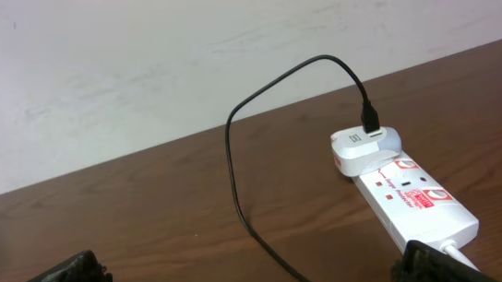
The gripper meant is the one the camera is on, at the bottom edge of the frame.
Determine whether the white adapter located at (365, 149) is positioned to the right of the gripper in the frame.
Yep
What's the distance from the claw tips to the socket located at (416, 197) (mm)? Leave out the unit.
243
please estimate depth for the white adapter located at (365, 149)
Answer in mm. Leave out the unit.
317
